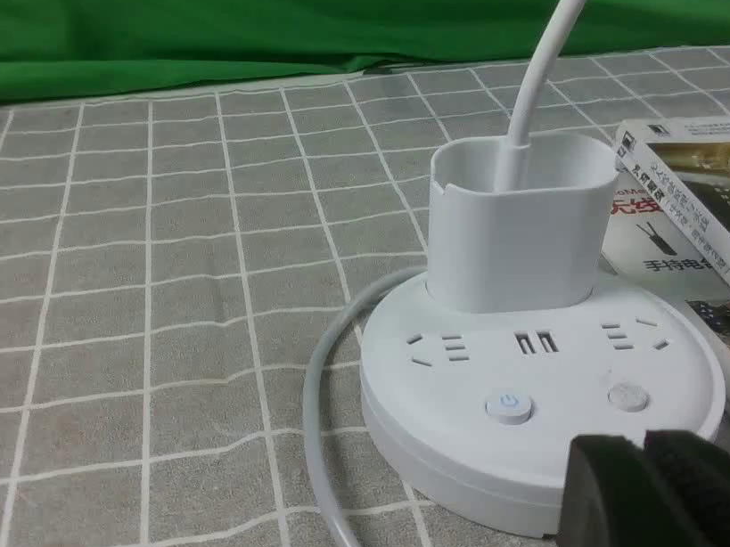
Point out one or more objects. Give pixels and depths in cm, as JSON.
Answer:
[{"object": "plain button", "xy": [627, 397], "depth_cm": 28.1}]

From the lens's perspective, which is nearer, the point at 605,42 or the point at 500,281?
the point at 500,281

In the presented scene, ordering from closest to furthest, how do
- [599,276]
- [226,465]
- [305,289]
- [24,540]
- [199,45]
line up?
1. [24,540]
2. [226,465]
3. [599,276]
4. [305,289]
5. [199,45]

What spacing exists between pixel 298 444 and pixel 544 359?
9.6 centimetres

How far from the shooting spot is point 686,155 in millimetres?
412

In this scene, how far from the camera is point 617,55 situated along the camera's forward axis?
2.039ft

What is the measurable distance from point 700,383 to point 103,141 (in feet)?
1.280

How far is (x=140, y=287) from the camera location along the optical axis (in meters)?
0.386

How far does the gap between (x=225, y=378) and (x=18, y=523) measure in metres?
0.095

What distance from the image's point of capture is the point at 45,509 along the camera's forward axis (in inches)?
10.94

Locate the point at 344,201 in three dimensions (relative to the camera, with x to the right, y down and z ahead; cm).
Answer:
(-1.2, -4.0, 45.2)

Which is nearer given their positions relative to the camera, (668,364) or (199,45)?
(668,364)

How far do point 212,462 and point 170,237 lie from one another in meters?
0.165

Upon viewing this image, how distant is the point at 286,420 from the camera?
1.017ft

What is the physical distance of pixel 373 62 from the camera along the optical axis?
0.611 m

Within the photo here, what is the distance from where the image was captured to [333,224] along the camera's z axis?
1.419ft

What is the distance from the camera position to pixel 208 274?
0.394 metres

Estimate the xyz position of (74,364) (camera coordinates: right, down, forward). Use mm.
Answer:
(-124, 39, 339)
